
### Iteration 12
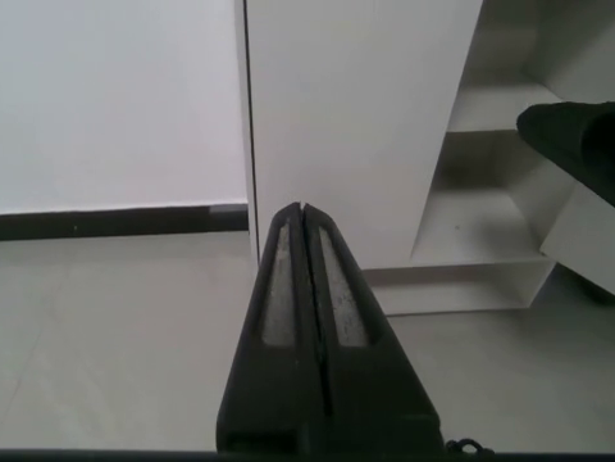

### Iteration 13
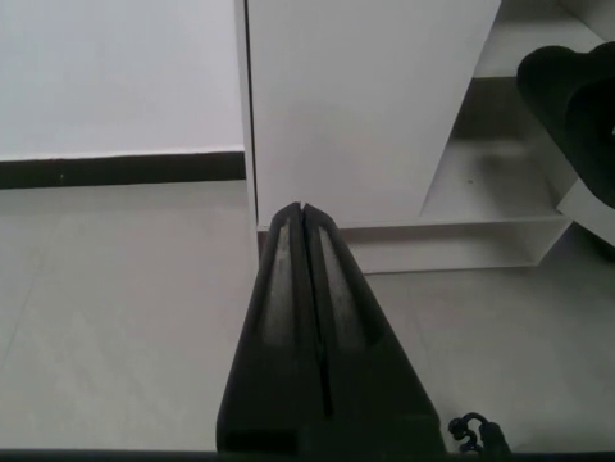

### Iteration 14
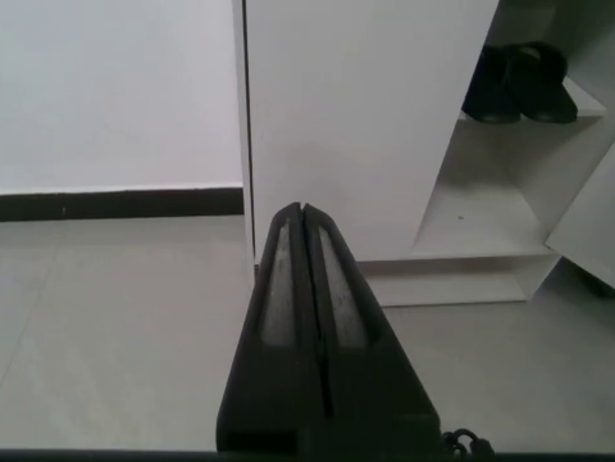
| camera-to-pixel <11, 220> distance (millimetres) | 700 |
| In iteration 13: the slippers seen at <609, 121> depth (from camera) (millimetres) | 342 |
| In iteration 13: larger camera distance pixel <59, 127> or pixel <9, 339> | pixel <59, 127> |
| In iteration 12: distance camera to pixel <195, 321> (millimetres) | 640 |
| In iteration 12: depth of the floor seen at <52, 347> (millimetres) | 591 |
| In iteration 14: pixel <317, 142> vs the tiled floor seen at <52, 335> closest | pixel <317, 142> |
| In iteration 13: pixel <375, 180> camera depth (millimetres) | 491 |
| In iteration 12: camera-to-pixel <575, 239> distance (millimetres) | 573 |
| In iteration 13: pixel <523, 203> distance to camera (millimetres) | 592 |
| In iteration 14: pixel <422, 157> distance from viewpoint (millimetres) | 459 |
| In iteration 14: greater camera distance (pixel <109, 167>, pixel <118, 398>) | pixel <109, 167> |
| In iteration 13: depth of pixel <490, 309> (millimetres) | 633 |
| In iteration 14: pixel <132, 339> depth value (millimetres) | 584 |
